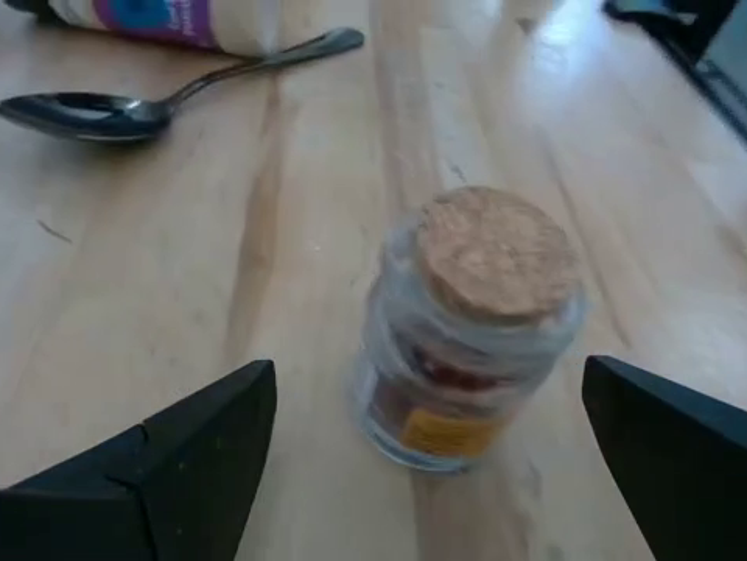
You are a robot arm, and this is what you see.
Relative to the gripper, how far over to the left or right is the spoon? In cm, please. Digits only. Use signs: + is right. -10.3
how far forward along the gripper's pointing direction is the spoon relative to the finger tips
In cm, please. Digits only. 7.7
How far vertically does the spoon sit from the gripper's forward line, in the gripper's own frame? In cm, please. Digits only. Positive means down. -5.1
